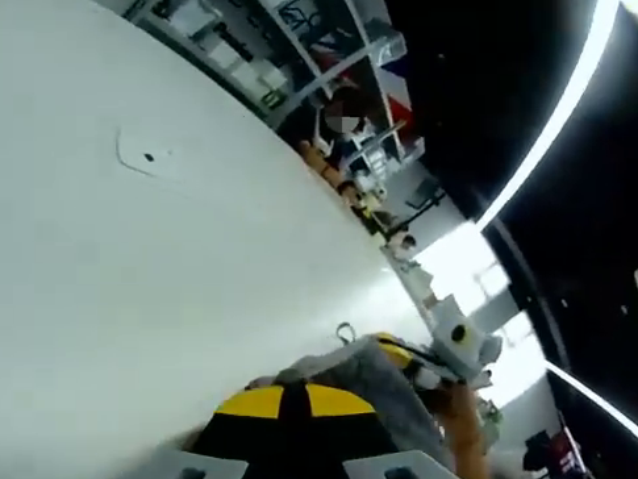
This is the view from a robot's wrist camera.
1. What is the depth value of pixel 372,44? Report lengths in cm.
200.9 centimetres
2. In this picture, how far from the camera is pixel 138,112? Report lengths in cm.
22.7 centimetres
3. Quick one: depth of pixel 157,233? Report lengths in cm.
16.0 centimetres
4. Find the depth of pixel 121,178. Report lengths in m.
0.156 metres
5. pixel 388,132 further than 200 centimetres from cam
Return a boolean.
true
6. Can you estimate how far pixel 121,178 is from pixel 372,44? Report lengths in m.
2.593 metres
